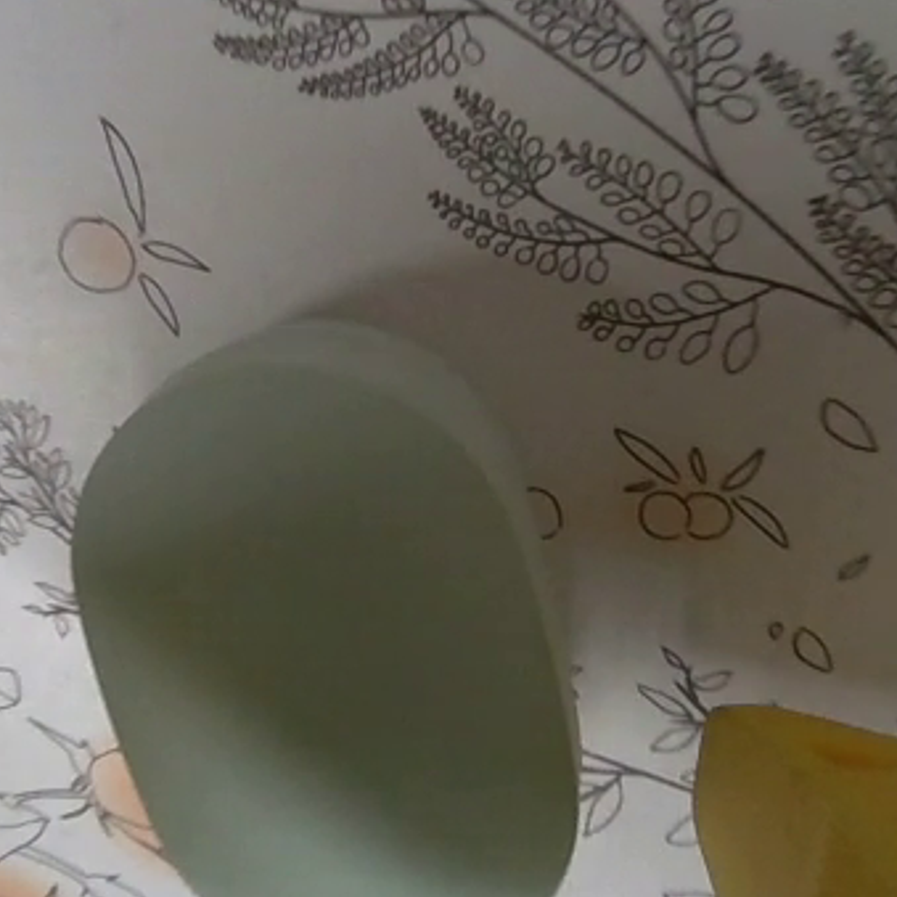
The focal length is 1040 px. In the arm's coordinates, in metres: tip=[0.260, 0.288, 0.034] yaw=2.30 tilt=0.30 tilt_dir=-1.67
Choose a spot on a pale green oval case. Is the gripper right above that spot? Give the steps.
Pale green oval case: pixel (324, 660)
Spot straight below the gripper: (338, 760)
Error right in the image ~ 0.000 m
Error up in the image ~ 0.013 m
Image right, in the arm's axes = (cos(yaw), sin(yaw)) = (cos(2.30), sin(2.30)) = (-0.666, 0.746)
Image up, in the arm's axes = (-sin(yaw), cos(yaw)) = (-0.746, -0.666)
Move = error right * image right + error up * image up = 0.000 * (-0.666, 0.746) + 0.013 * (-0.746, -0.666) = (-0.010, -0.009) m
Target = tip + move = (0.260, 0.288) + (-0.010, -0.009) = (0.250, 0.279) m
Distance to move = sqrt((-0.010)**2 + (-0.009)**2) = 0.013 m
Lined up (within 0.02 m)? 0.013 < 0.02, so yes
